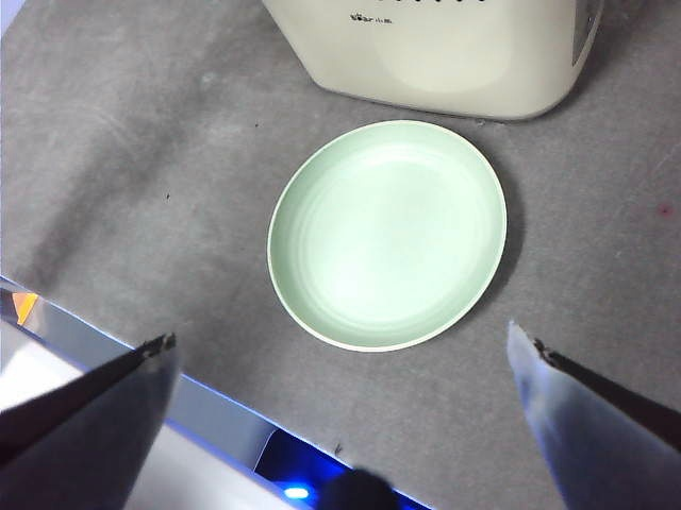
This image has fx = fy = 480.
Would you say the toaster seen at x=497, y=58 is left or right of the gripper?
Right.
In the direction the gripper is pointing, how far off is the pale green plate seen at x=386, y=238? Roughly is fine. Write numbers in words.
Twenty-six centimetres.
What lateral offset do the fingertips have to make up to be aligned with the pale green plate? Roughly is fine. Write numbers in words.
Right: three centimetres.
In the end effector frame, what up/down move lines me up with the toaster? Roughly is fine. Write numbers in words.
Up: eight centimetres.
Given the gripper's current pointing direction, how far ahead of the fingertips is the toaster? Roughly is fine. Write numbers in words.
Twenty-three centimetres.
